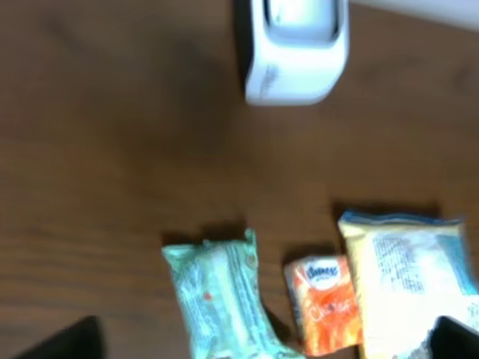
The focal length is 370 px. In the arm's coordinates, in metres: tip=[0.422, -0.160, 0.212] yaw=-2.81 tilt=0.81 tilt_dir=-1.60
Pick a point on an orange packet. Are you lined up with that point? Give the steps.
Orange packet: at (318, 274)
Spot straight below the gripper: (166, 321)
Offset right in the image ≈ 0.118 m
Offset up in the image ≈ 0.039 m
Image right, in the arm's axes = (cos(yaw), sin(yaw)) = (cos(-2.81), sin(-2.81)) = (-0.946, -0.326)
Image up, in the arm's axes = (-sin(yaw), cos(yaw)) = (0.326, -0.946)
Move = offset right × image right + offset up × image up = 0.118 × (-0.946, -0.326) + 0.039 × (0.326, -0.946) = (-0.099, -0.075) m
Goal = tip + move = (0.422, -0.160) + (-0.099, -0.075) = (0.323, -0.235) m
Distance to move = √((-0.099)² + (-0.075)²) = 0.124 m
Lined up (within 0.02 m)? 0.124 ≥ 0.02, so no
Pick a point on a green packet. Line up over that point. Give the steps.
Green packet: at (241, 354)
Spot straight below the gripper: (166, 321)
Offset right in the image ≈ 0.053 m
Offset up in the image ≈ -0.022 m
Image right, in the arm's axes = (cos(yaw), sin(yaw)) = (cos(-2.81), sin(-2.81)) = (-0.946, -0.326)
Image up, in the arm's axes = (-sin(yaw), cos(yaw)) = (0.326, -0.946)
Move = offset right × image right + offset up × image up = 0.053 × (-0.946, -0.326) + (-0.022) × (0.326, -0.946) = (-0.057, 0.004) m
Goal = tip + move = (0.422, -0.160) + (-0.057, 0.004) = (0.365, -0.156) m
Distance to move = √((-0.057)² + 0.004²) = 0.057 m
Lined up already (within 0.02 m)? 0.057 ≥ 0.02, so no
